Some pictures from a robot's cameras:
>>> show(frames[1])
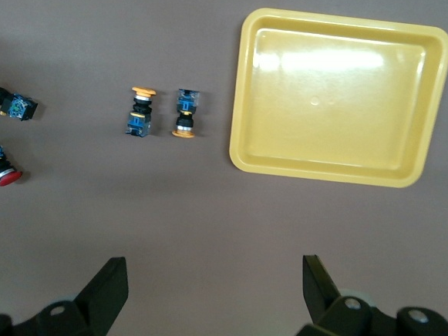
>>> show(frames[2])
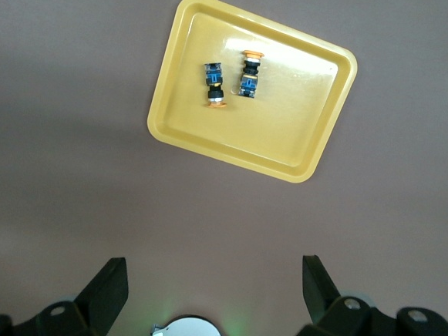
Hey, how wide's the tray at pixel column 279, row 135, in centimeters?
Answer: 33.3
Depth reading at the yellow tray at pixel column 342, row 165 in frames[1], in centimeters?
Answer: 53.1
